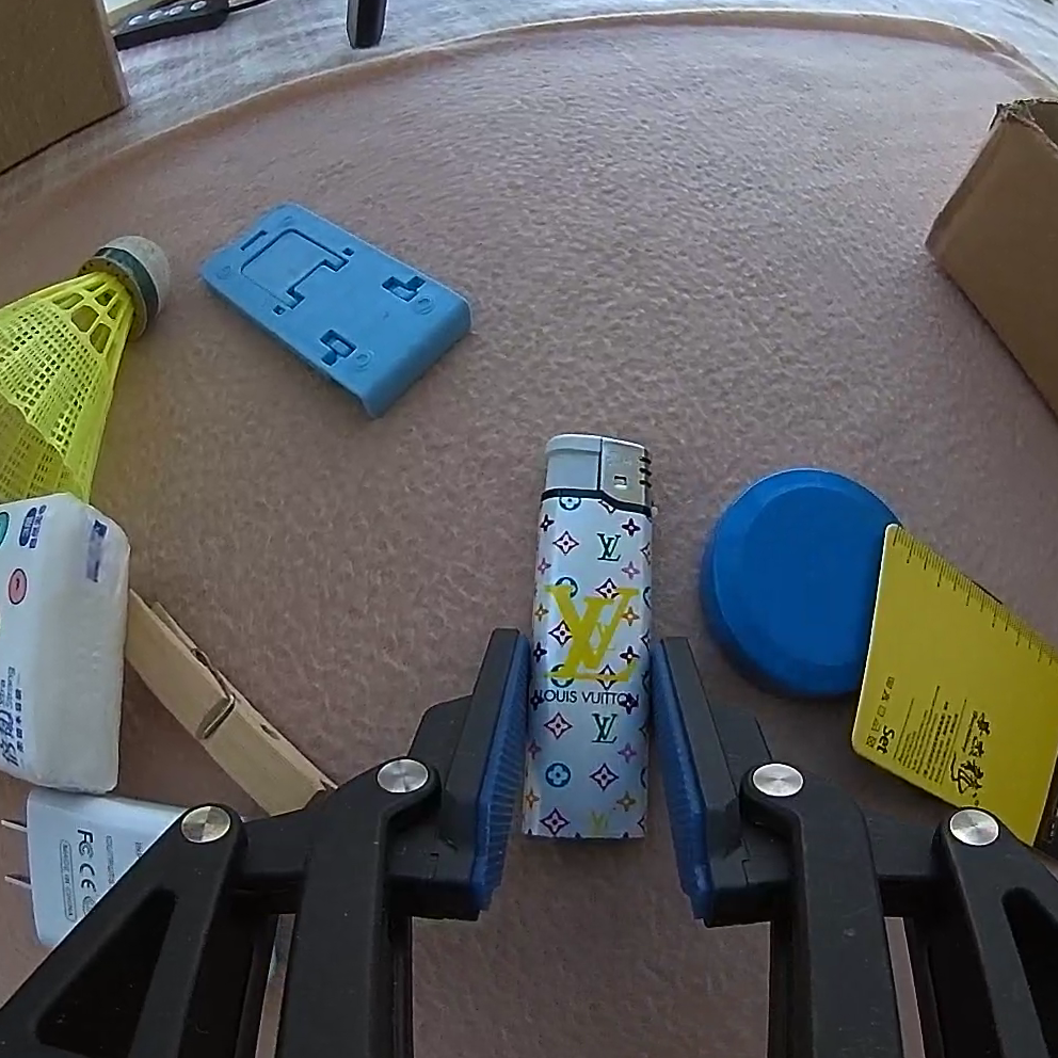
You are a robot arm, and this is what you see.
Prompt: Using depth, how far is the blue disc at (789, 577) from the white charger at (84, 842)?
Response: 14.5 centimeters

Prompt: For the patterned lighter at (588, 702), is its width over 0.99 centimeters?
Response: Yes

